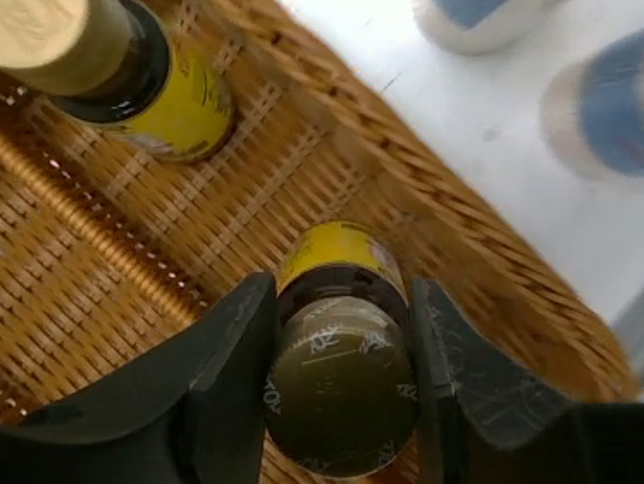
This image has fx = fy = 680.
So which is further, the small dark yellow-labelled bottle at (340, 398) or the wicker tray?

wicker tray

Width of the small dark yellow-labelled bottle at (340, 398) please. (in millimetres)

22

